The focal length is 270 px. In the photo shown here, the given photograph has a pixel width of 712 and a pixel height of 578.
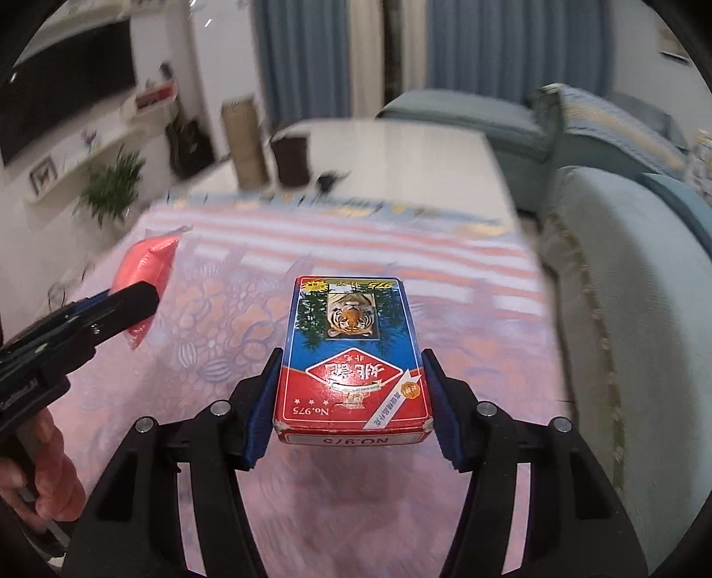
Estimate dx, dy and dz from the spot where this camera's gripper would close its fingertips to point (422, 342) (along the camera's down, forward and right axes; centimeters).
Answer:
(1.0, 10.2, 5.6)

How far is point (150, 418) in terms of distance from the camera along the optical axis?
6.1 cm

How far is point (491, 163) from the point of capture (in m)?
0.557

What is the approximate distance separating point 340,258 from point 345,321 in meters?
0.200

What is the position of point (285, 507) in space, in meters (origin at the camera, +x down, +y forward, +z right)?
(0.151, 0.140, -0.049)

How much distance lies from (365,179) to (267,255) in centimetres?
25.4

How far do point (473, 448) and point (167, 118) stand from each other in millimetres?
2408

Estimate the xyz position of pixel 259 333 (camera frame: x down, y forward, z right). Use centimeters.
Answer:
(4.2, 25.0, -9.3)

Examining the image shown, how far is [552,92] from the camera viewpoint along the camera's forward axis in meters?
0.621

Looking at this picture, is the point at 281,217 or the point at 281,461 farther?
the point at 281,217

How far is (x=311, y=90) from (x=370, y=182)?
1961mm

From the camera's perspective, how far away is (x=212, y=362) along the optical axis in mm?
228

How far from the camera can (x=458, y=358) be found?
216mm

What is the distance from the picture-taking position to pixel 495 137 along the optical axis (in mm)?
853

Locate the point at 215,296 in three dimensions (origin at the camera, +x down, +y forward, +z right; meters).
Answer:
(0.008, 0.288, -0.162)

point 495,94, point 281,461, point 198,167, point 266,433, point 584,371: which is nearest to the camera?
point 266,433

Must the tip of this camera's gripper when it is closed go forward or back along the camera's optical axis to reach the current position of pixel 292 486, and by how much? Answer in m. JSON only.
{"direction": "forward", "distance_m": 0.023}

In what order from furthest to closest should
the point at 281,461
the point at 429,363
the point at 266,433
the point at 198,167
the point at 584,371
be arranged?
the point at 198,167, the point at 584,371, the point at 281,461, the point at 429,363, the point at 266,433

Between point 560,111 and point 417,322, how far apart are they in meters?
0.983

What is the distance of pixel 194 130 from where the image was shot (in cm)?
162.8

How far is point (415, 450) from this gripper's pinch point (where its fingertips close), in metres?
0.096

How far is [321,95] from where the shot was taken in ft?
5.893

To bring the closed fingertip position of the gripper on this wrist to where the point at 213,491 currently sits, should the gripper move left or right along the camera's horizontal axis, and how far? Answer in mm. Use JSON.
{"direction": "left", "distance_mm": 33}

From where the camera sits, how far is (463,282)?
0.274 meters

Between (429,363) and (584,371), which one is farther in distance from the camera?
(584,371)

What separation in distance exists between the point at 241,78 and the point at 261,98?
0.812ft

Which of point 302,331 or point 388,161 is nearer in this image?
point 302,331
